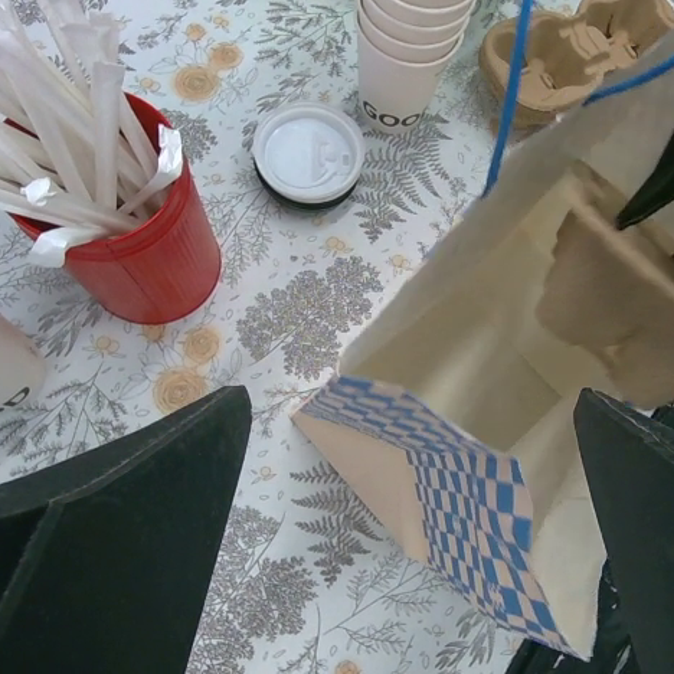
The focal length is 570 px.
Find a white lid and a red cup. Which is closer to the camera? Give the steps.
White lid: pixel (308, 147), depth ≈ 48.9 cm
Red cup: pixel (151, 274), depth ≈ 36.9 cm
Compare the depths: 36.9 < 48.9
Closer to the camera: red cup
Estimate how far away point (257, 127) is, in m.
0.520
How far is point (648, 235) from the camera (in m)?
0.277
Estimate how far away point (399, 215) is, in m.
0.523
